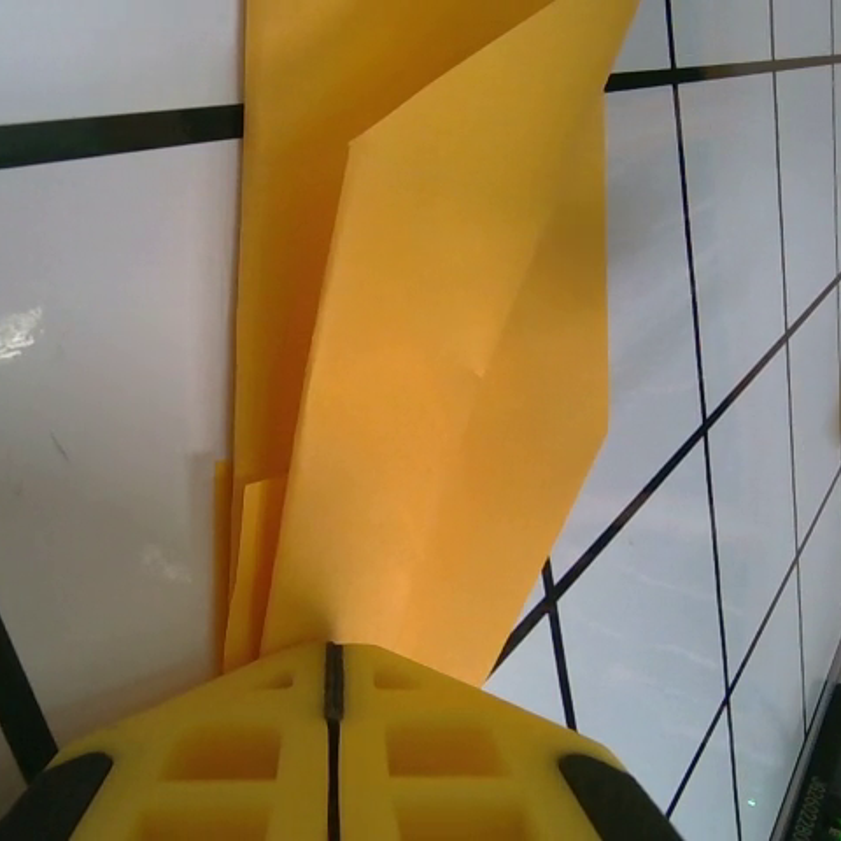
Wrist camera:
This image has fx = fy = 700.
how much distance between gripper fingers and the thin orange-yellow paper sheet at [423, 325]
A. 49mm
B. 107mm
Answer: A. 49mm
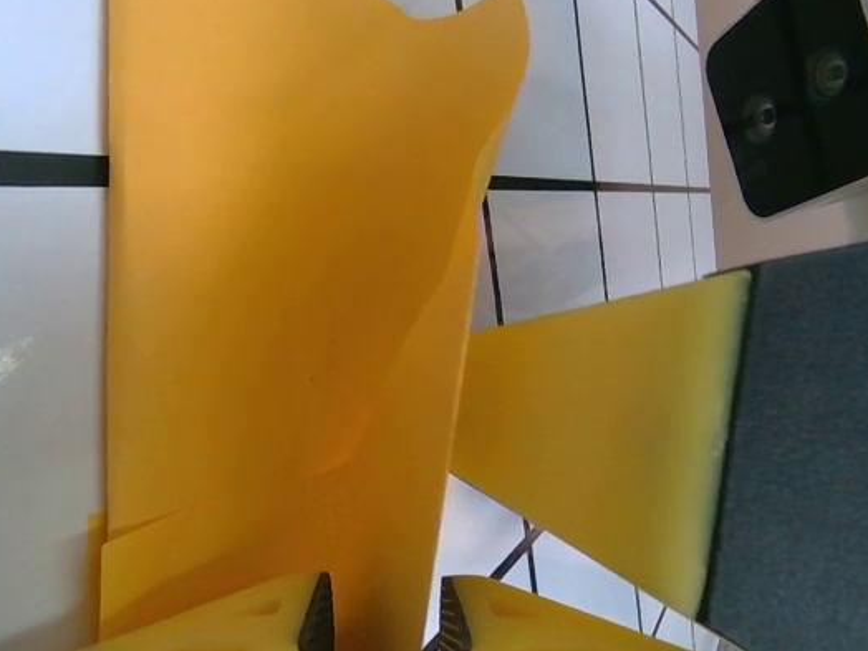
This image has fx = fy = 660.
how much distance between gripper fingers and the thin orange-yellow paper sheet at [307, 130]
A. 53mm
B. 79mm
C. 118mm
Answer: B. 79mm
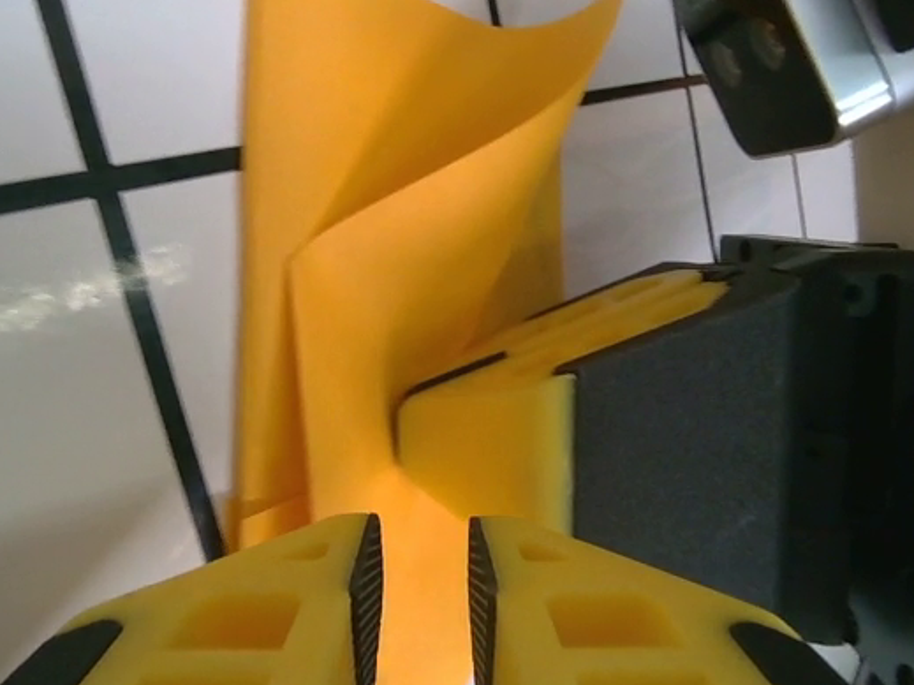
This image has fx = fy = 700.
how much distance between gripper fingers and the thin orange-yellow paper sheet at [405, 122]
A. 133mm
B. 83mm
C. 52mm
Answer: B. 83mm
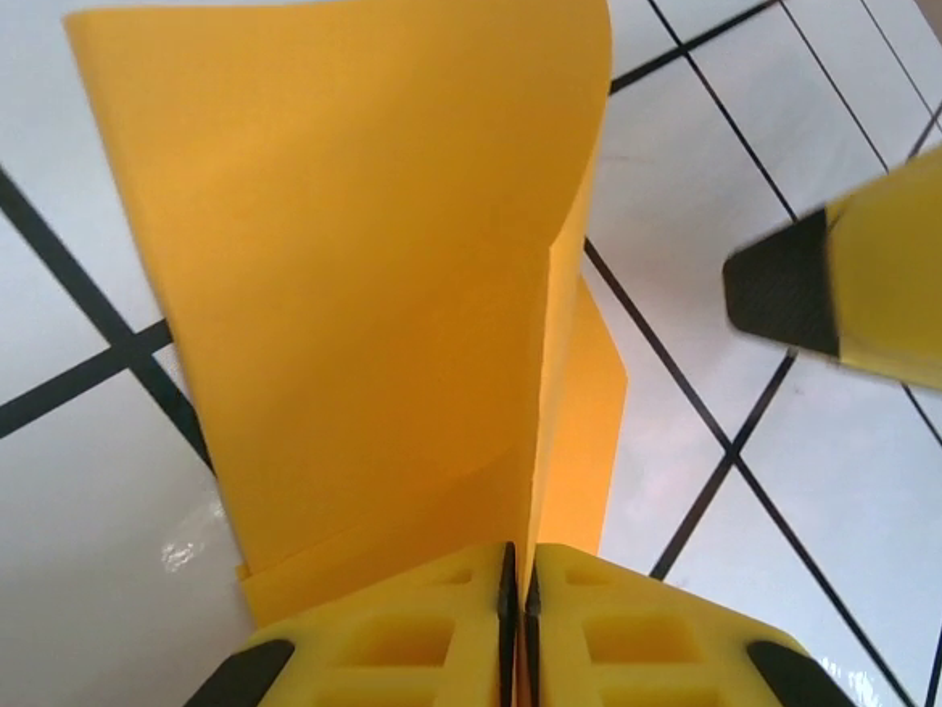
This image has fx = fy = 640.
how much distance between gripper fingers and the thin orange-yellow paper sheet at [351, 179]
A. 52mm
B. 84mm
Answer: B. 84mm
